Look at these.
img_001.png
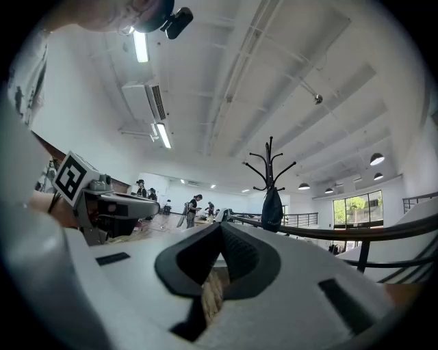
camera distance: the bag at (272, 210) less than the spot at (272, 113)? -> Yes
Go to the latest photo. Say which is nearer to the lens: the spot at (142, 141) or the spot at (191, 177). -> The spot at (142, 141)
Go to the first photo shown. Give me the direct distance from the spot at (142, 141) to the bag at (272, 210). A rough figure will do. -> About 5.0 m
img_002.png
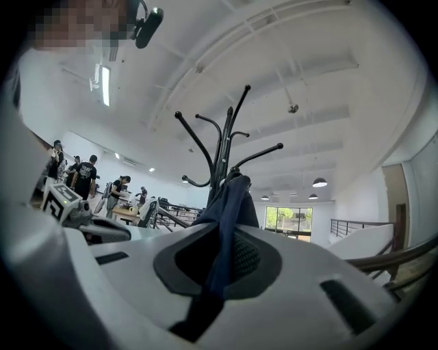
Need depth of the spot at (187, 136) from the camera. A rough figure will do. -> About 3.8 m
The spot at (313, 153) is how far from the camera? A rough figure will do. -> About 3.2 m
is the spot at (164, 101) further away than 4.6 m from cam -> No
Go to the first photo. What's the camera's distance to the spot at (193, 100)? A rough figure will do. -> About 2.4 m
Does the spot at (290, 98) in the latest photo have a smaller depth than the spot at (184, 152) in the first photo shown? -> Yes
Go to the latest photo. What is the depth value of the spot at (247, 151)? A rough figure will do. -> About 4.3 m
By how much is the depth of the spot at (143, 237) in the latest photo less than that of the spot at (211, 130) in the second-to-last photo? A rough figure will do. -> 2.5 m
